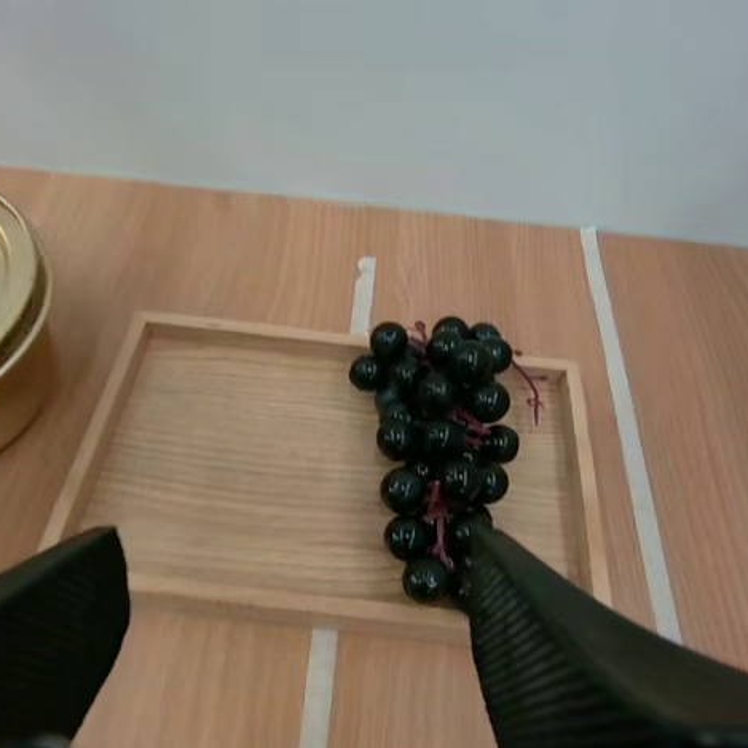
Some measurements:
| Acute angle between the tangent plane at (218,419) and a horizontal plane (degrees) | 1 degree |
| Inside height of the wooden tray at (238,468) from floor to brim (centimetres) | 1.6 centimeters |
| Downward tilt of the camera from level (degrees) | 53 degrees |
